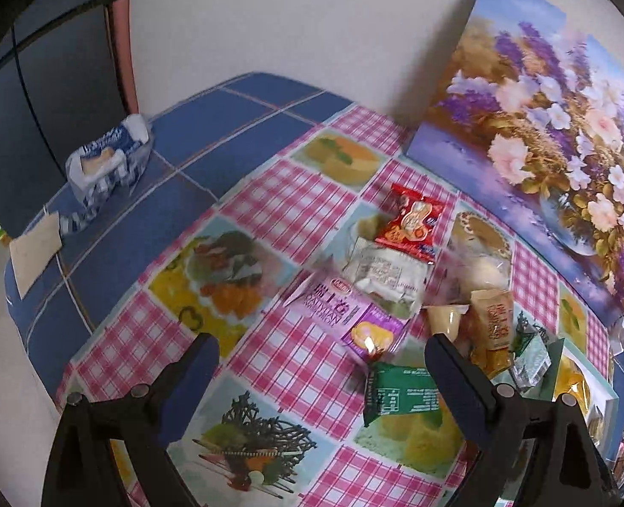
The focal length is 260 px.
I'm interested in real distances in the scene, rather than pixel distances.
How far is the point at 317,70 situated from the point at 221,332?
556 mm

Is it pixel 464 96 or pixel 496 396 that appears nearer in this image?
pixel 496 396

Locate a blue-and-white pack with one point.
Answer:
(104, 158)

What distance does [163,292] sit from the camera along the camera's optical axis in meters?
0.235

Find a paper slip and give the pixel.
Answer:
[36,250]

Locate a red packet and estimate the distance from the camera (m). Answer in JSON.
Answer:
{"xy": [413, 222], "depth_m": 0.268}

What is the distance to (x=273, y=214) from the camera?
0.300m

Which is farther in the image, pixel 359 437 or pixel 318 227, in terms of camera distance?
pixel 318 227

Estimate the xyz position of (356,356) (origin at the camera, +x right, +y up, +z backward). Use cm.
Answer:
(3.8, -8.7, -20.6)

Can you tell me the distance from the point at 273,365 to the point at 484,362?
0.209m

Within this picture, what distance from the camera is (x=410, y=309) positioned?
239 mm

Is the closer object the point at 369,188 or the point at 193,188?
the point at 193,188

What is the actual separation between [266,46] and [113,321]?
25.82 inches

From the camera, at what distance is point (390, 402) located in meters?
0.168

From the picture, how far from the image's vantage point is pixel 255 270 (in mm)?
261

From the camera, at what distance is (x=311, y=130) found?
40.4 centimetres

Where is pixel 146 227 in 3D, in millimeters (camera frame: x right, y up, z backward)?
(-202, 33, -272)

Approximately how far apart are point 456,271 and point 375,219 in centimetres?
11.8

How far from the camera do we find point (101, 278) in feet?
0.755

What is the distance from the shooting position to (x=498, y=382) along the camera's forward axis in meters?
0.216
